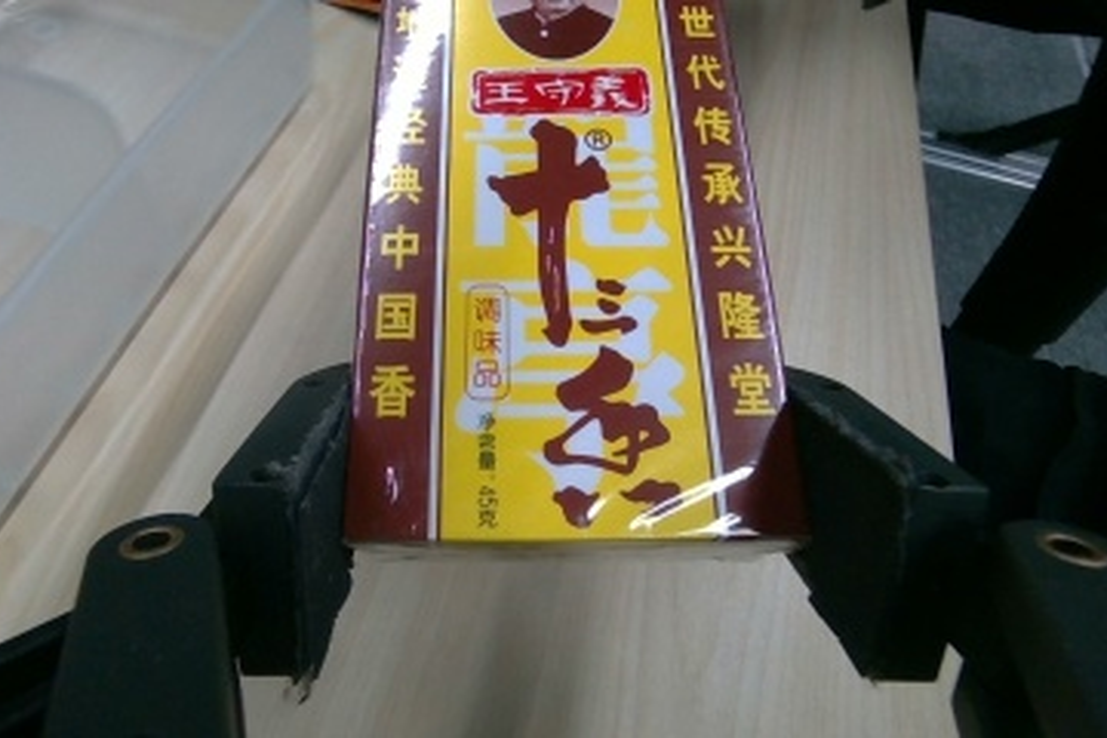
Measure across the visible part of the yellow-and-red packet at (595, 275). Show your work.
Physical span: about 5.1 cm
Opposite edges: (364, 275), (767, 275)
Span in pixels = 767 - 364 = 403 px
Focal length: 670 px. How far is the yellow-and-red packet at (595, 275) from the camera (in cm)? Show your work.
Depth = focal length * physical span / span in pixels = 670 * 5.1 / 403 = 8.5 cm
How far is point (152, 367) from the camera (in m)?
0.186
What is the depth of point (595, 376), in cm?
7.9
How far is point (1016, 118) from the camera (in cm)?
116.6
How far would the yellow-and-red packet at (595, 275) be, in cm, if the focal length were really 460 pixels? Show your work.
Depth = focal length * physical span / span in pixels = 460 * 5.1 / 403 = 5.8 cm
